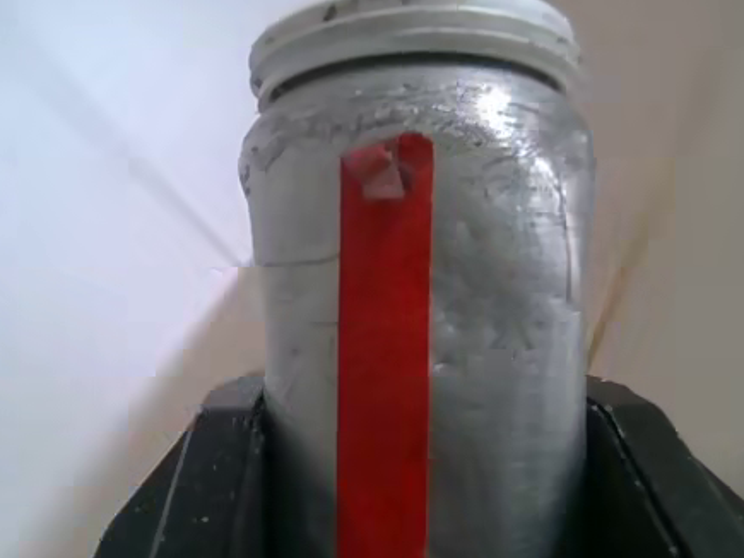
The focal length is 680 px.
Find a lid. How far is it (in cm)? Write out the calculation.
Location: (493, 23)
Endpoints: (253, 49), (572, 33)
Span in pixels = √((572 - 253)² + (49 - 33)²) = 319 px
Actual span ≈ 3.5 cm
Distance from the camera = focal length · actual span / span in pixels = 680 · 3.5 / 319 = 7.5 cm
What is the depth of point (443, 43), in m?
0.07
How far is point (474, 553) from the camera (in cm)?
6.8
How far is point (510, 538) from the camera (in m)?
0.07
